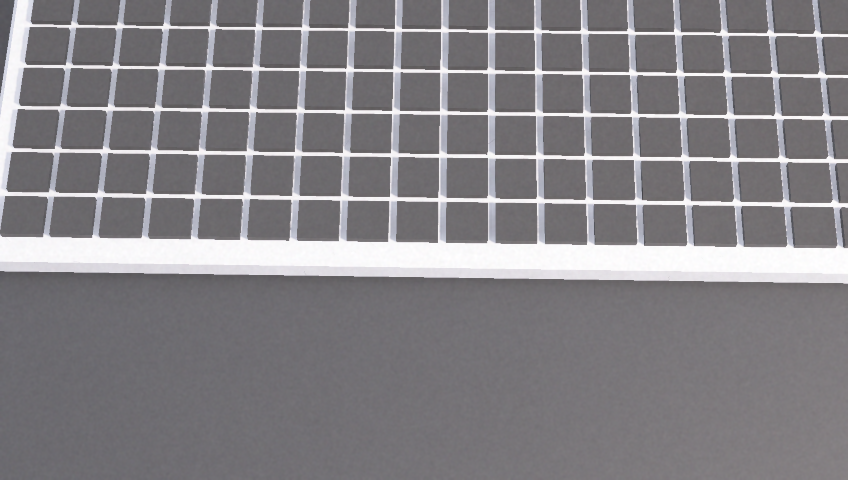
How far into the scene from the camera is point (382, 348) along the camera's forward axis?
1.809 ft

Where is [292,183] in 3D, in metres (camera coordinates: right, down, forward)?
(-0.051, -0.022, 0.562)

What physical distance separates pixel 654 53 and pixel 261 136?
0.530ft

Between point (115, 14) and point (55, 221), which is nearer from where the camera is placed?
point (55, 221)

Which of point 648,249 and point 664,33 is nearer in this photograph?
point 648,249

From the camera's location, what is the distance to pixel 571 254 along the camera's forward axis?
55.1 cm

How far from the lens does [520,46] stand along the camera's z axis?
58.4 centimetres

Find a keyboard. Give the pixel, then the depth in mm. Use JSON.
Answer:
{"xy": [428, 138], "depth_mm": 568}

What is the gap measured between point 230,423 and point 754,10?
0.880 ft

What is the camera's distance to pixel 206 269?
0.56 metres

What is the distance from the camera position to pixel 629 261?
0.55 m

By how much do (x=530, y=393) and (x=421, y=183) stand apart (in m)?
0.09

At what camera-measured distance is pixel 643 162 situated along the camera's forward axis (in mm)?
563

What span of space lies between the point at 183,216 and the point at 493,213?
119 millimetres

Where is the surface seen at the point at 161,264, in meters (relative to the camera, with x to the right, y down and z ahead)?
(-0.101, 0.009, 0.553)

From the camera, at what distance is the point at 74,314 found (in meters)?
0.56

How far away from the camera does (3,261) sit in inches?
21.79
